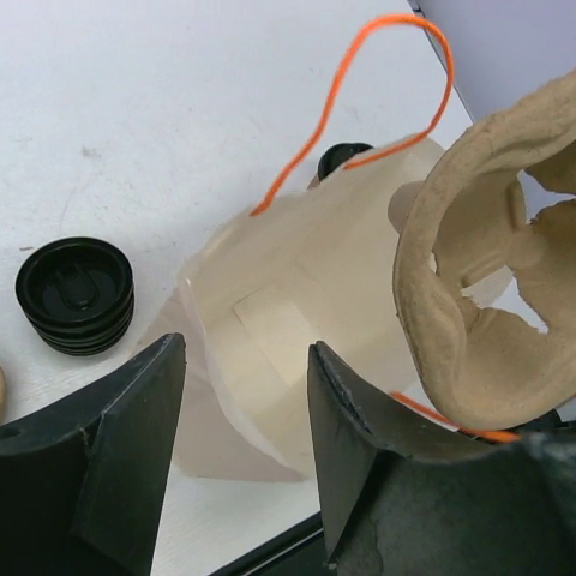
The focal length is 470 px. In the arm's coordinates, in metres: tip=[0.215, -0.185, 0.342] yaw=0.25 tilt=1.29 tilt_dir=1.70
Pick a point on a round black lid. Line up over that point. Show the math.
Round black lid: pixel (347, 150)
Going straight down, the gripper lands at: (123, 433)
Gap right in the image ≈ 0.190 m
Gap up in the image ≈ 0.296 m
Image right, in the arm's axes = (cos(yaw), sin(yaw)) = (cos(0.25), sin(0.25)) = (0.969, 0.247)
Image up, in the arm's axes = (-sin(yaw), cos(yaw)) = (-0.247, 0.969)
Move = gap right · image right + gap up · image up = 0.190 · (0.969, 0.247) + 0.296 · (-0.247, 0.969) = (0.111, 0.334) m
New position = tip + move = (0.215, -0.185) + (0.111, 0.334) = (0.326, 0.149) m
Distance to move = √(0.111² + 0.334²) = 0.352 m
Already lined up (within 0.02 m)? 0.352 ≥ 0.02, so no
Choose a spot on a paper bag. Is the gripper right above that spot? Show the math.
Paper bag: pixel (291, 276)
Going straight down, the gripper lands at: (123, 433)
Gap right in the image ≈ 0.158 m
Gap up in the image ≈ 0.173 m
Image right, in the arm's axes = (cos(yaw), sin(yaw)) = (cos(0.25), sin(0.25)) = (0.969, 0.247)
Image up, in the arm's axes = (-sin(yaw), cos(yaw)) = (-0.247, 0.969)
Move = gap right · image right + gap up · image up = 0.158 · (0.969, 0.247) + 0.173 · (-0.247, 0.969) = (0.110, 0.207) m
New position = tip + move = (0.215, -0.185) + (0.110, 0.207) = (0.325, 0.022) m
Distance to move = √(0.110² + 0.207²) = 0.234 m
Lined up (within 0.02 m)? 0.234 ≥ 0.02, so no
